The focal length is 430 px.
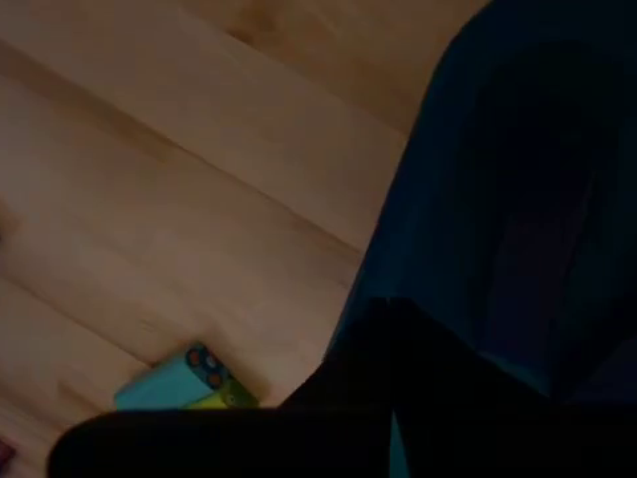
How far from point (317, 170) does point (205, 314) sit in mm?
98

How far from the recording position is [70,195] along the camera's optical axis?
0.202 meters

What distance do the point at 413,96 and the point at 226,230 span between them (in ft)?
0.301

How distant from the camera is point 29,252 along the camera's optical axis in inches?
9.19

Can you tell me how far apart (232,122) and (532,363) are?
138mm

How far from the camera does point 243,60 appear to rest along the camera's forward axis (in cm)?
14.2

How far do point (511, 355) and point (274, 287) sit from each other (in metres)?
0.097

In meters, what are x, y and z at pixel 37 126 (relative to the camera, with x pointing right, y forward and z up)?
(-0.117, 0.189, 0.047)

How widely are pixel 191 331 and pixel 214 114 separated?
112 mm

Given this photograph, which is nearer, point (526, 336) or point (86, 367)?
point (526, 336)

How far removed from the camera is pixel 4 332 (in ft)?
0.928

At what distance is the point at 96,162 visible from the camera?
0.612 feet

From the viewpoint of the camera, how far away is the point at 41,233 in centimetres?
22.2

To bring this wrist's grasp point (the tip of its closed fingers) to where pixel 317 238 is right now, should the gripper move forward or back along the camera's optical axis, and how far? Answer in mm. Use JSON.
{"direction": "forward", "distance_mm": 56}

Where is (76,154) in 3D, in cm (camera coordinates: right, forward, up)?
(-10.2, 18.8, 3.5)

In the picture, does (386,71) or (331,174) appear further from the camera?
(331,174)

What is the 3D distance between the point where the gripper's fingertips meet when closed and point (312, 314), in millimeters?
78

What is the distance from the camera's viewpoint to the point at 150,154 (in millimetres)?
174

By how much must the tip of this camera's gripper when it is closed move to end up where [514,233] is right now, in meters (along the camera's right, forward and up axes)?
(0.046, 0.028, 0.022)

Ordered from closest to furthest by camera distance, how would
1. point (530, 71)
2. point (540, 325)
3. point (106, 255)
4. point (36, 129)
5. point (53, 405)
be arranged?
1. point (530, 71)
2. point (540, 325)
3. point (36, 129)
4. point (106, 255)
5. point (53, 405)

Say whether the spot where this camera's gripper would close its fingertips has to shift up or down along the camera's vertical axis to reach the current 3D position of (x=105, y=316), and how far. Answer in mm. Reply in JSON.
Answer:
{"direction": "down", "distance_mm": 22}

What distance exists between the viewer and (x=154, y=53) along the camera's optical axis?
153 mm

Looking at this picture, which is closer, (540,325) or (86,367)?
(540,325)

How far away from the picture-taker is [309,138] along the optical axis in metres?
0.146

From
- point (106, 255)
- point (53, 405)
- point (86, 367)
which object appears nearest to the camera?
point (106, 255)

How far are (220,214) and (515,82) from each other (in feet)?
0.381

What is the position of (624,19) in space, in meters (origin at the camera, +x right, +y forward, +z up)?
(0.077, 0.102, 0.055)
